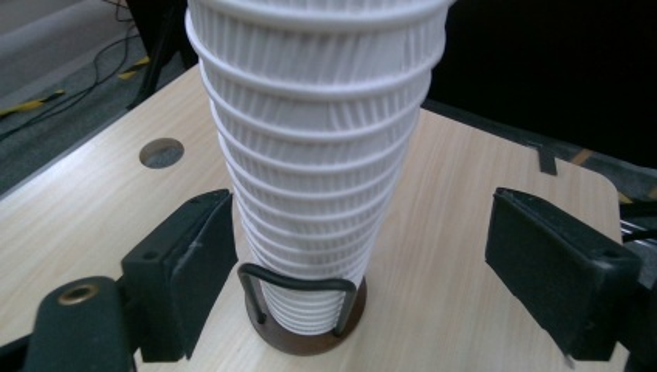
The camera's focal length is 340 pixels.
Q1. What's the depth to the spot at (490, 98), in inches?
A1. about 49.2 inches

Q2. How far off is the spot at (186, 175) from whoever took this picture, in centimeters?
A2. about 37.8 centimeters

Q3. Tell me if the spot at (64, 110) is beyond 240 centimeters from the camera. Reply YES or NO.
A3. NO

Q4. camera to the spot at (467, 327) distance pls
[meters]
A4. about 0.301 meters

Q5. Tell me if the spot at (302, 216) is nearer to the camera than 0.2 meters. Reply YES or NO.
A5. YES

